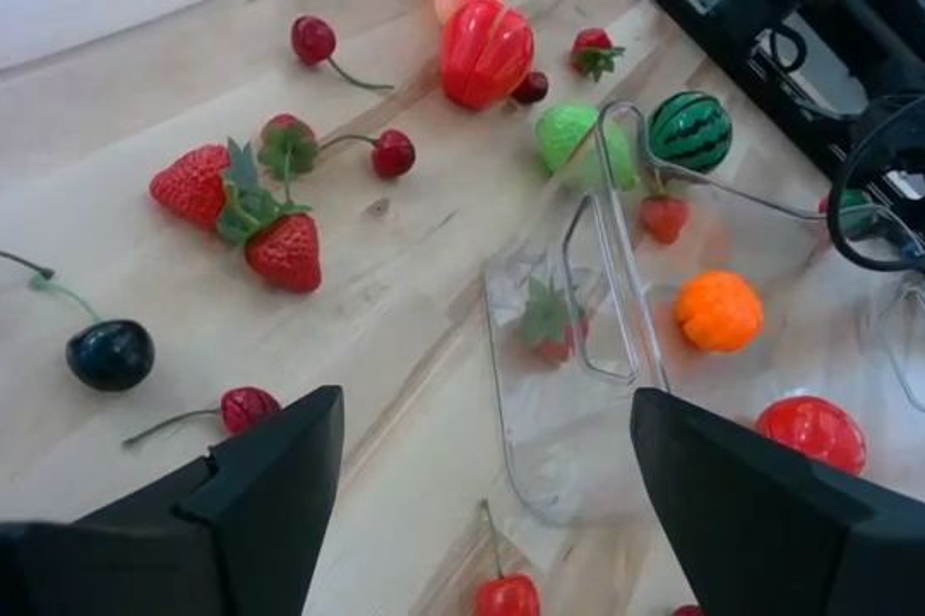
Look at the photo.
Would you say the dark cherry seen at (110,349) is left or right of the gripper? Answer: I'd say left.
What's the spacing between the jaw tips and the red strawberry seen at (185,187)? Answer: Distance is 0.169 m.
What two moves in the plane normal to the approach direction would put the TCP in line with the red cherry seen at (310,33)? Answer: Roughly 0.079 m to the left and 0.095 m up.
How far does the TCP still need to travel forward to reach the level of the dark cherry seen at (110,349)? Answer: About 0.071 m, forward only.
Ignoring left-right and up-down, how far ahead of the fingers along the gripper's pointing direction is the red cherry seen at (310,33)? Answer: The red cherry seen at (310,33) is 0.228 m ahead.
